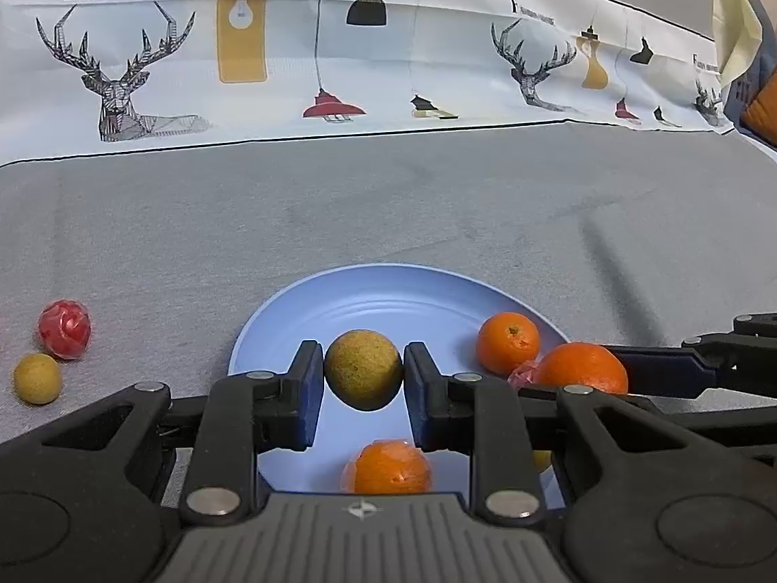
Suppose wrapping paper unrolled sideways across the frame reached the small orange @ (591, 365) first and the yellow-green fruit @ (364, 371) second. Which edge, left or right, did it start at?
right
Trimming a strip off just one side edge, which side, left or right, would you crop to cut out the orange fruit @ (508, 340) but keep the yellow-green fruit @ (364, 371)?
right
